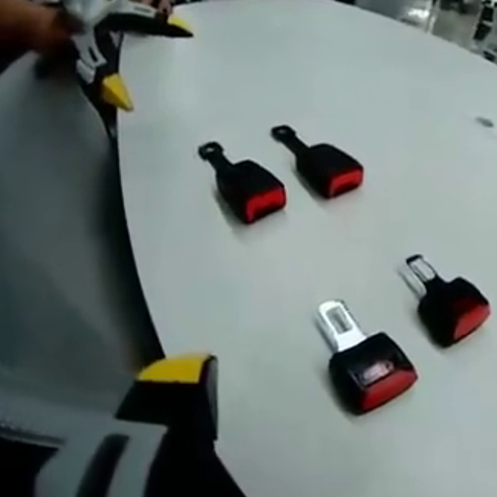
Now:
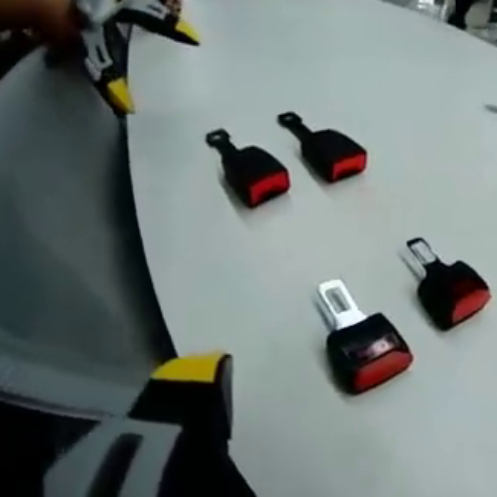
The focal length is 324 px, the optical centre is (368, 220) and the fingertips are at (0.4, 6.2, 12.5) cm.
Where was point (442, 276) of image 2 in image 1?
[442, 293]
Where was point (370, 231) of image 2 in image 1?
[368, 248]
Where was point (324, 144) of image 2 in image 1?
[320, 159]
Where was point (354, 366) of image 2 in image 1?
[359, 386]
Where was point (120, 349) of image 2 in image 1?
[112, 374]
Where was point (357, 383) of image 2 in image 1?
[363, 403]
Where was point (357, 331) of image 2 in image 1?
[360, 351]
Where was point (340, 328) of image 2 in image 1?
[343, 349]
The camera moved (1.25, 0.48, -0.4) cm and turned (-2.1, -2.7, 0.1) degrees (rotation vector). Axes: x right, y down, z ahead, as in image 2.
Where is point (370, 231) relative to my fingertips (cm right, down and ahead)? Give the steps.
Match in image 1: (368, 248)
Lens distortion: small
Corrected for the turn = (368, 248) rotated by (2.1, 2.7, -0.1) degrees = (383, 236)
Disparity in x = 383 - 370 = 13 px
Pixels from centre = 383 - 368 = 15 px
Depth = (focal length * move right - pixels from centre * move ahead) / disparity = (324 * 1.25 - 15 * (-0.4)) / 13 = (405 - (-6)) / 13 = 411 / 13 = 31.6 cm
Right of the camera = (x - centre x) * depth / focal length = (370 - 368) * 31.6 / 324 = 0.2 cm
Down from the camera = (y - centre y) * depth / focal length = (231 - 220) * 31.6 / 324 = 1.1 cm
Offset = (right, down, depth) - fingertips = (0.2, 1.1, 31.6) - (0.4, 6.2, 12.5) = (-0.2, -5.1, 19.1) cm
Would the fingertips close on that exact spot? no
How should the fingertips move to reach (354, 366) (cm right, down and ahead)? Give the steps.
Match in image 1: (359, 386)
Lens distortion: large, but it has little effect on this depth
Corrected for the turn = (359, 386) rotated by (2.1, 2.7, -0.1) degrees = (375, 371)
Disparity in x = 375 - 354 = 21 px
Pixels from centre = 375 - 368 = 7 px
Depth = (focal length * move right - pixels from centre * move ahead) / disparity = (324 * 1.25 - 7 * (-0.4)) / 21 = (405 - (-2.8)) / 21 = 407.8 / 21 = 19.4 cm
Right of the camera ~ -0.9 cm
Down from the camera ~ 9.4 cm
Offset = (right, down, depth) - fingertips = (-0.9, 9.4, 19.4) - (0.4, 6.2, 12.5) = (-1.3, 3.2, 6.9) cm
Would the fingertips close on that exact spot? no
